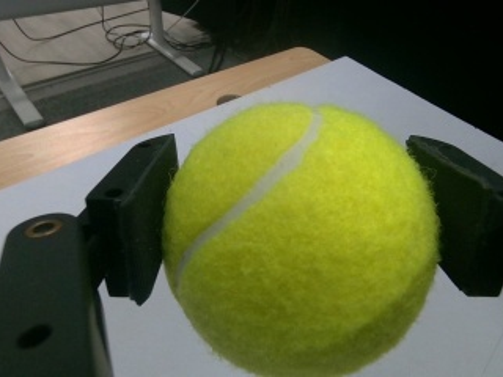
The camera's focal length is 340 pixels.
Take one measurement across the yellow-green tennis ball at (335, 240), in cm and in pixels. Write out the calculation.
Physical size: about 6.7 cm
Opposite edges: (164, 235), (435, 243)
Apparent size = sqrt((435 - 164)^2 + (243 - 235)^2) = 271 px
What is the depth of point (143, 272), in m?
0.084
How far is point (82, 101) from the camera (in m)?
1.538
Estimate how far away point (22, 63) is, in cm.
168.0
